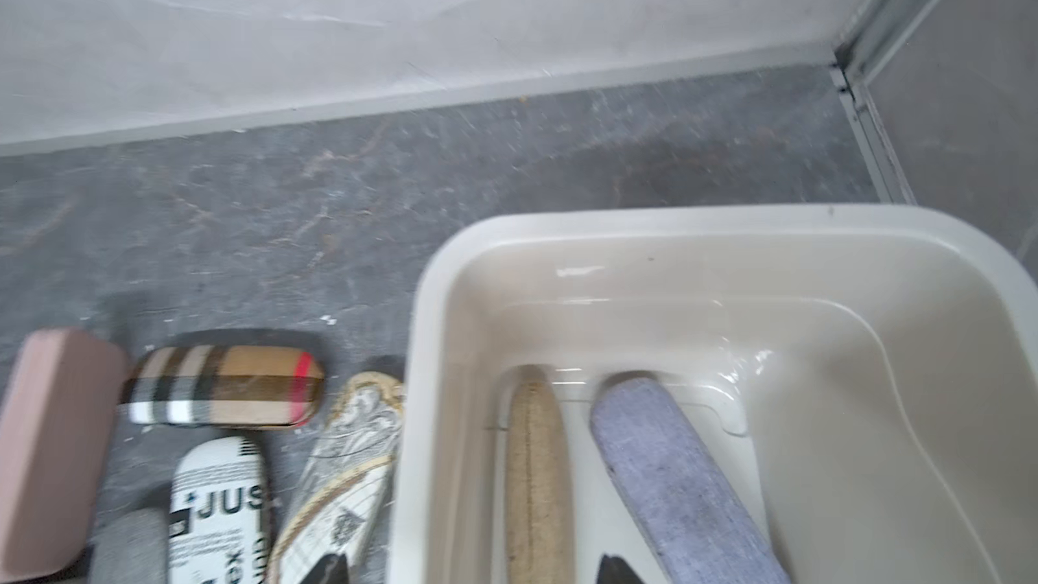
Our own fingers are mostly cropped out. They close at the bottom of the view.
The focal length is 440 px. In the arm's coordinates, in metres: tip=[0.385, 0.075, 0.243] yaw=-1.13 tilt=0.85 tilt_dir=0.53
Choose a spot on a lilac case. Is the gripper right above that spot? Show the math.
Lilac case: pixel (694, 522)
Spot straight below the gripper: (507, 540)
Offset right in the image ≈ 0.108 m
Offset up in the image ≈ 0.010 m
Image right, in the arm's axes = (cos(yaw), sin(yaw)) = (cos(-1.13), sin(-1.13)) = (0.427, -0.904)
Image up, in the arm's axes = (-sin(yaw), cos(yaw)) = (0.904, 0.427)
Move = offset right · image right + offset up · image up = 0.108 · (0.427, -0.904) + 0.010 · (0.904, 0.427) = (0.055, -0.093) m
New position = tip + move = (0.385, 0.075) + (0.055, -0.093) = (0.440, -0.018) m
Length of the move = √(0.055² + (-0.093)²) = 0.108 m
Lined up (within 0.02 m)? 0.108 ≥ 0.02, so no
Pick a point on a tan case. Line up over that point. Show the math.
Tan case: pixel (538, 531)
Spot straight below the gripper: (507, 540)
Offset right in the image ≈ 0.018 m
Offset up in the image ≈ 0.005 m
Image right, in the arm's axes = (cos(yaw), sin(yaw)) = (cos(-1.13), sin(-1.13)) = (0.427, -0.904)
Image up, in the arm's axes = (-sin(yaw), cos(yaw)) = (0.904, 0.427)
Move = offset right · image right + offset up · image up = 0.018 · (0.427, -0.904) + 0.005 · (0.904, 0.427) = (0.012, -0.014) m
New position = tip + move = (0.385, 0.075) + (0.012, -0.014) = (0.397, 0.061) m
Length of the move = √(0.012² + (-0.014)²) = 0.018 m
Lined up to begin with (within 0.02 m)? 0.018 < 0.02, so yes
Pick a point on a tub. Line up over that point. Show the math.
Tub: pixel (619, 220)
Spot straight below the gripper: (507, 540)
Offset right in the image ≈ 0.053 m
Offset up in the image ≈ 0.119 m
Image right, in the arm's axes = (cos(yaw), sin(yaw)) = (cos(-1.13), sin(-1.13)) = (0.427, -0.904)
Image up, in the arm's axes = (-sin(yaw), cos(yaw)) = (0.904, 0.427)
Move = offset right · image right + offset up · image up = 0.053 · (0.427, -0.904) + 0.119 · (0.904, 0.427) = (0.130, 0.003) m
New position = tip + move = (0.385, 0.075) + (0.130, 0.003) = (0.515, 0.078) m
Length of the move = √(0.130² + 0.003²) = 0.130 m
Lined up to begin with (within 0.02 m)? 0.130 ≥ 0.02, so no
